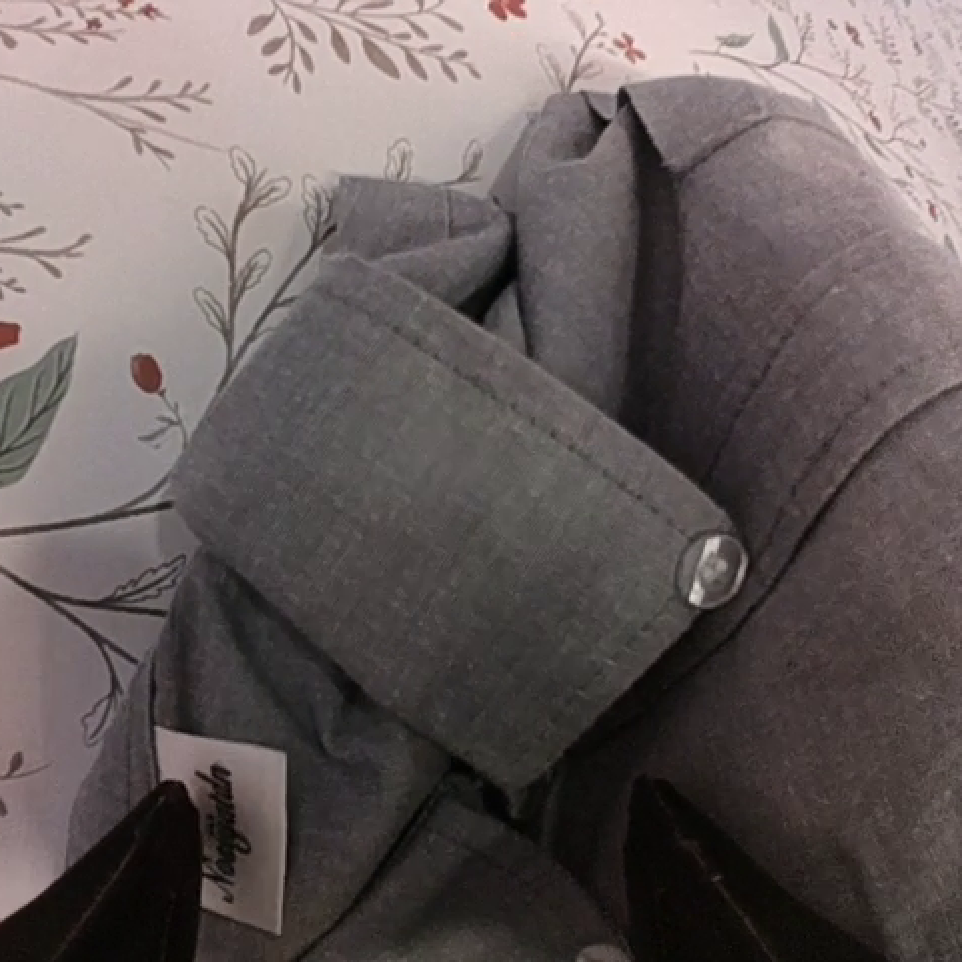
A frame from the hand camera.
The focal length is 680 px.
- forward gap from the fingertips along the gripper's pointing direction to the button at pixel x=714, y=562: 14 mm
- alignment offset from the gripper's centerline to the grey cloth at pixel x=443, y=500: 4 mm to the right; 46 mm up
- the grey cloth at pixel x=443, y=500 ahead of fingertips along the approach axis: 16 mm
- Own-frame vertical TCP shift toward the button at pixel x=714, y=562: up
